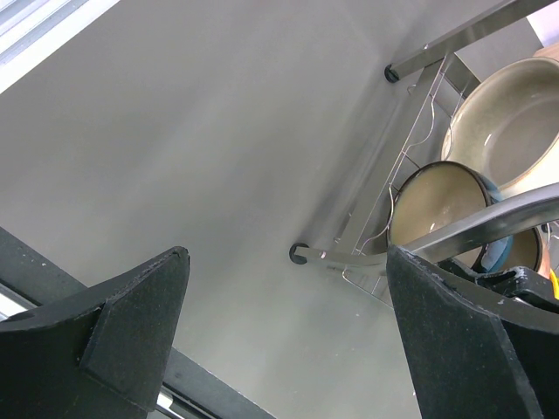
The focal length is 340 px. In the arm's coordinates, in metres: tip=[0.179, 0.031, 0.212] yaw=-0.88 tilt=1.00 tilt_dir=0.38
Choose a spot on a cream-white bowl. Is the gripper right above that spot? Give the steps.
Cream-white bowl: pixel (501, 134)
Going straight down, the gripper lands at: (199, 241)
Error right in the image ≈ 0.307 m
Error up in the image ≈ 0.113 m
Image right, in the arm's axes = (cos(yaw), sin(yaw)) = (cos(-0.88), sin(-0.88)) = (0.637, -0.771)
Image up, in the arm's axes = (-sin(yaw), cos(yaw)) = (0.771, 0.637)
Move = error right × image right + error up × image up = 0.307 × (0.637, -0.771) + 0.113 × (0.771, 0.637) = (0.283, -0.165) m
New position = tip + move = (0.179, 0.031) + (0.283, -0.165) = (0.462, -0.134) m
Length of the move = √(0.283² + (-0.165)²) = 0.328 m
Lined up (within 0.02 m)? 0.328 ≥ 0.02, so no
